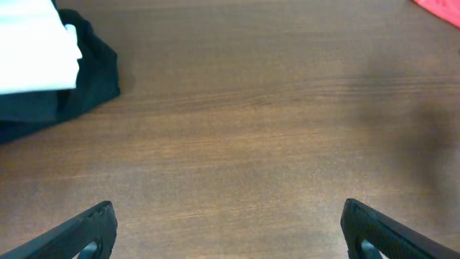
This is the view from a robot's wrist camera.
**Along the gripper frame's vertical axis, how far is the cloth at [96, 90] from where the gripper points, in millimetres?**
down 35 mm

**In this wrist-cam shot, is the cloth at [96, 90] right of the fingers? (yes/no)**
no

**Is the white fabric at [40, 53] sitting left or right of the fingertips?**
left

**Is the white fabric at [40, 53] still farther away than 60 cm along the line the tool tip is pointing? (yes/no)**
no

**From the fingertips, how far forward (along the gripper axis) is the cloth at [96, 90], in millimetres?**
295 mm

